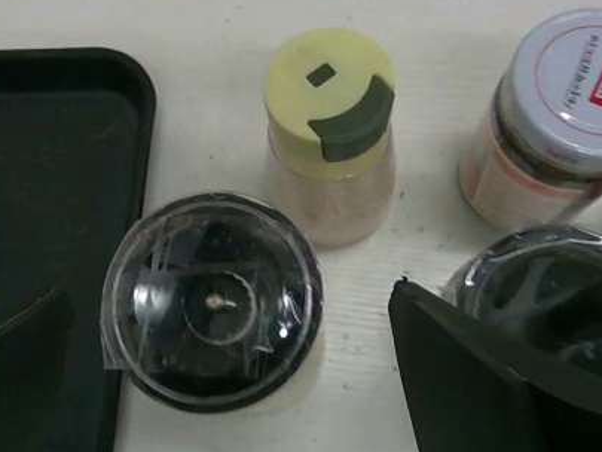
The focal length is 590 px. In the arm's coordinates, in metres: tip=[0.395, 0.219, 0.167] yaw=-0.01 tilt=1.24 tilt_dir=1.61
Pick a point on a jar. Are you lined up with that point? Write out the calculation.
Jar: pixel (593, 95)
Where the gripper would land if lowered straight down: (234, 307)
Offset right in the image ≈ 0.121 m
Offset up in the image ≈ 0.078 m
Image right, in the arm's axes = (cos(yaw), sin(yaw)) = (cos(-0.01), sin(-0.01)) = (1.000, -0.010)
Image up, in the arm's axes = (-sin(yaw), cos(yaw)) = (0.010, 1.000)
Move = offset right × image right + offset up × image up = 0.121 × (1.000, -0.010) + 0.078 × (0.010, 1.000) = (0.122, 0.077) m
New position = tip + move = (0.395, 0.219) + (0.122, 0.077) = (0.517, 0.296) m
Length of the move = √(0.122² + 0.077²) = 0.144 m
Lined up (within 0.02 m)? 0.144 ≥ 0.02, so no
